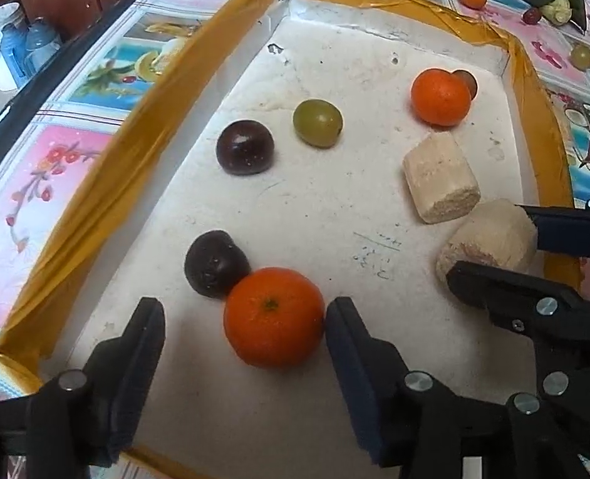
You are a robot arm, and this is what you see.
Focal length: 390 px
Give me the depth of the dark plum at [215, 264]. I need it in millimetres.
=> 137 millimeters
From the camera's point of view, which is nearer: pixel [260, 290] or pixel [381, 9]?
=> Pixel [260, 290]
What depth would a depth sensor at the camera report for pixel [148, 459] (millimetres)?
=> 82 millimeters
